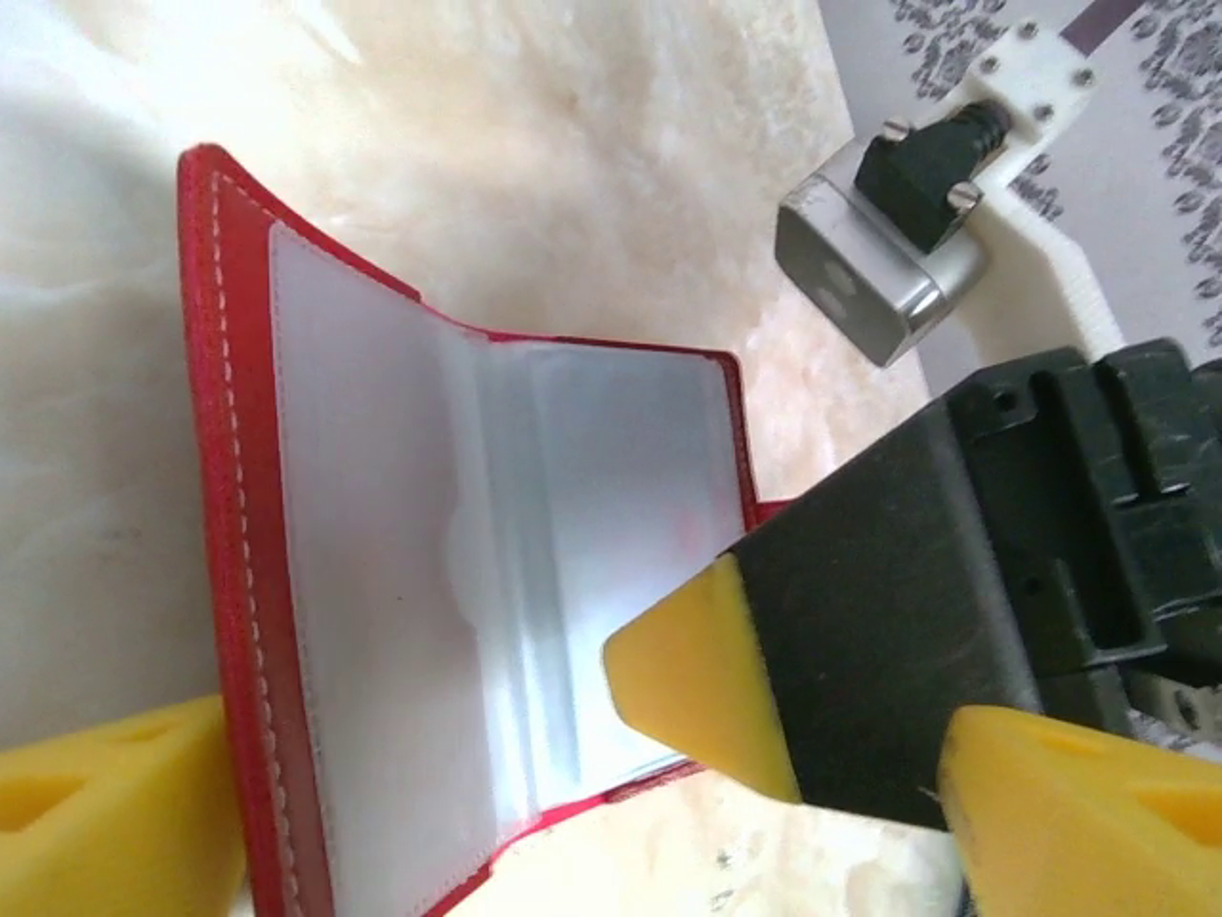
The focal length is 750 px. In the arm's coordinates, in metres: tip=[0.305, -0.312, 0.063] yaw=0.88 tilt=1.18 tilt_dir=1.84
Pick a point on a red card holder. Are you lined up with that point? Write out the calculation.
Red card holder: pixel (447, 501)
Where the gripper would land if lowered vertically: (416, 744)
Error right in the image ≈ 0.008 m
Error up in the image ≈ 0.042 m
Image right, in the arm's axes = (cos(yaw), sin(yaw)) = (cos(0.88), sin(0.88)) = (0.637, 0.771)
Image up, in the arm's axes = (-sin(yaw), cos(yaw)) = (-0.771, 0.637)
Move = error right × image right + error up × image up = 0.008 × (0.637, 0.771) + 0.042 × (-0.771, 0.637) = (-0.027, 0.033) m
New position = tip + move = (0.305, -0.312) + (-0.027, 0.033) = (0.278, -0.279) m
Length of the move = √((-0.027)² + 0.033²) = 0.043 m
Lined up (within 0.02 m)? 0.043 ≥ 0.02, so no
